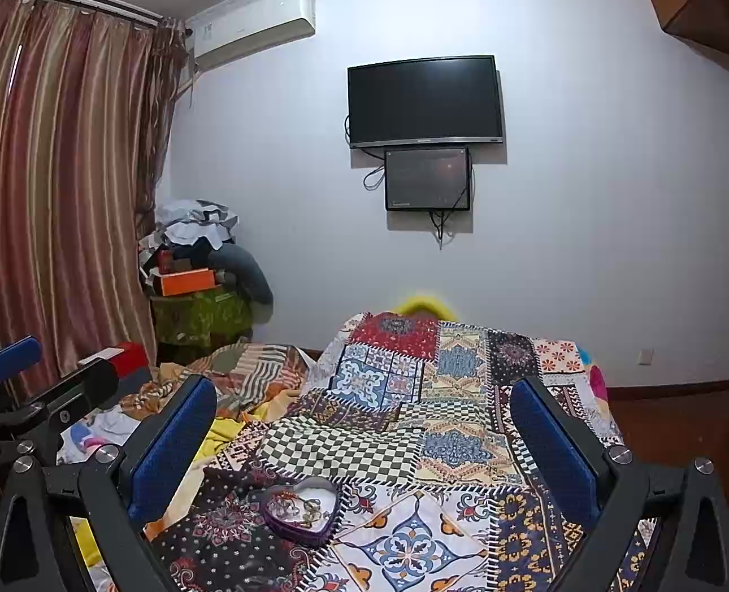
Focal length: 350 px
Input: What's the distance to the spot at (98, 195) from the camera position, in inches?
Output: 57.5 in or so.
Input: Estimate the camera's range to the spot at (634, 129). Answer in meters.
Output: Looks like 1.177 m.
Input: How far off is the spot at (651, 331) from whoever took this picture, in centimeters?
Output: I'd estimate 136.9 cm.
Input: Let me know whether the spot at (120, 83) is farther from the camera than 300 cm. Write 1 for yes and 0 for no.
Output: 0
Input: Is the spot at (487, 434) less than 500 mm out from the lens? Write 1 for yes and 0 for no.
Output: 0
